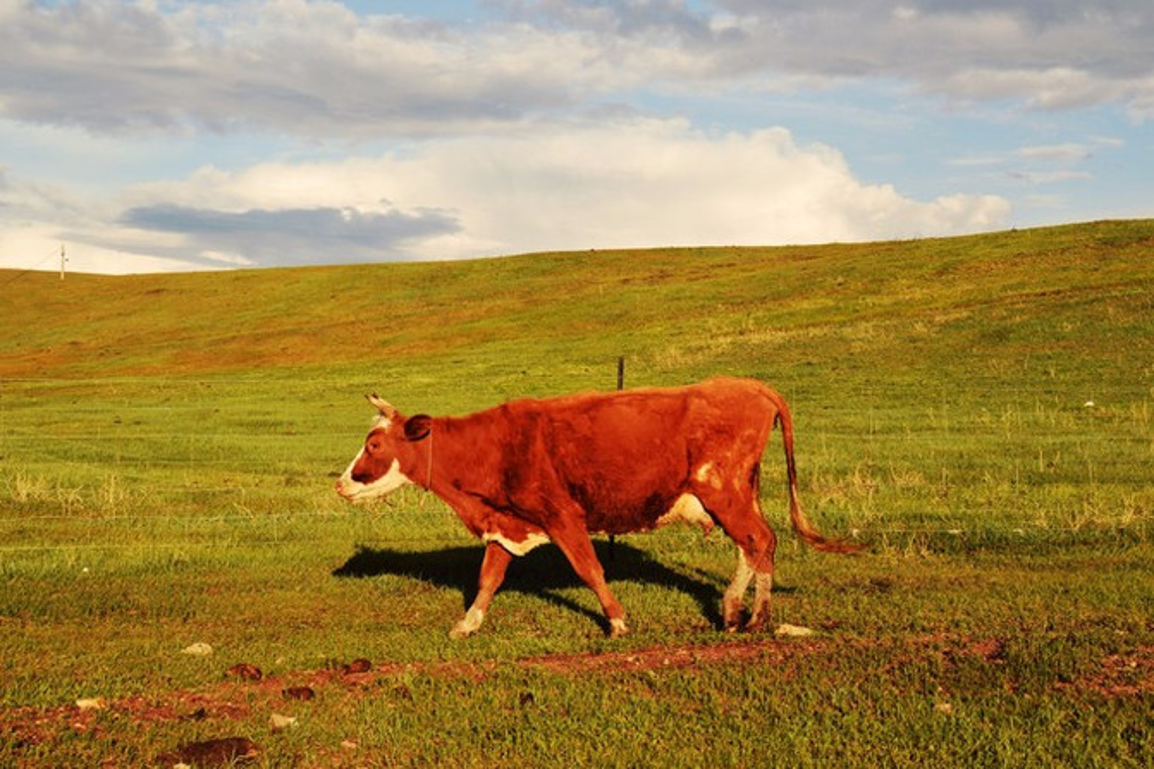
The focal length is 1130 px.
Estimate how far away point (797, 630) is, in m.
9.34
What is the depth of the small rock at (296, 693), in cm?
775.0
